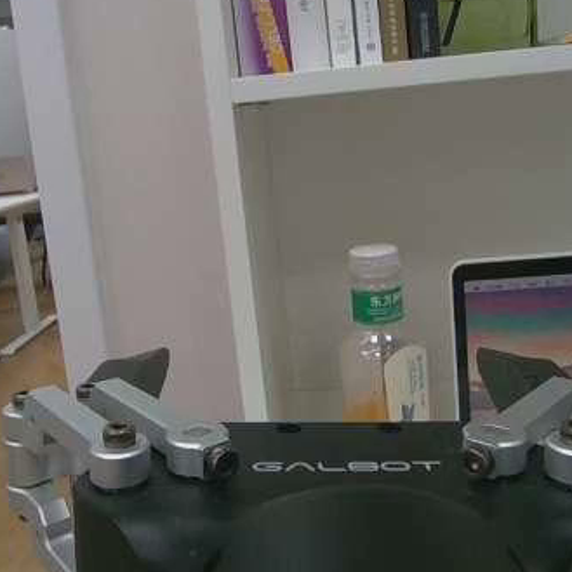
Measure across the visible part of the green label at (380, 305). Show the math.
Physical size ≈ 4.0 cm
Endpoints: (351, 307), (402, 305)
Size in pixels = √((402 − 351)² + (307 − 305)²) = 51 px
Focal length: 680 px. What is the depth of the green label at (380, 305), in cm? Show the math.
Depth = focal length × physical size / size in pixels = 680 × 4.0 / 51 = 53.3 cm
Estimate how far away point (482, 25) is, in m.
0.592
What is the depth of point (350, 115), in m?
0.733
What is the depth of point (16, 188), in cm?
436.8
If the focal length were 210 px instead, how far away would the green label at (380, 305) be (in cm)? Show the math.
Depth = focal length × physical size / size in pixels = 210 × 4.0 / 51 = 16.5 cm
